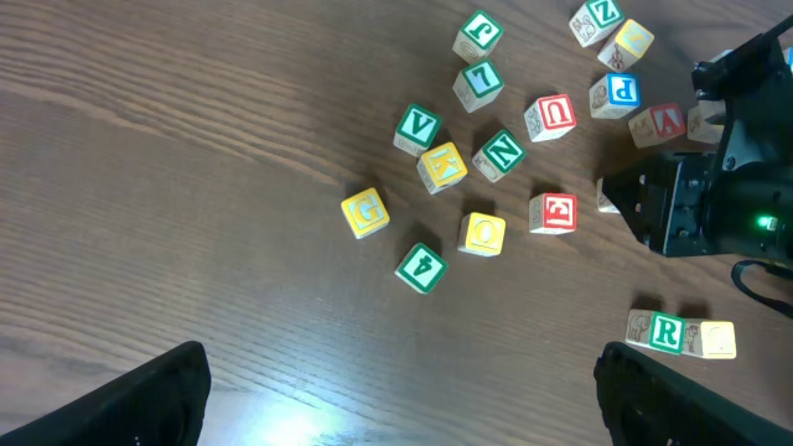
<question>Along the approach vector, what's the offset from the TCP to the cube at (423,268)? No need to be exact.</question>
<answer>about 20 cm</answer>
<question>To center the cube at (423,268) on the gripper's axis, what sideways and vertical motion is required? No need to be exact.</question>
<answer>2 cm right, then 10 cm down</answer>
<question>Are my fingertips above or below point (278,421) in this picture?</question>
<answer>above</answer>
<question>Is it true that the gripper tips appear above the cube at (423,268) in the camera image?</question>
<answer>no</answer>
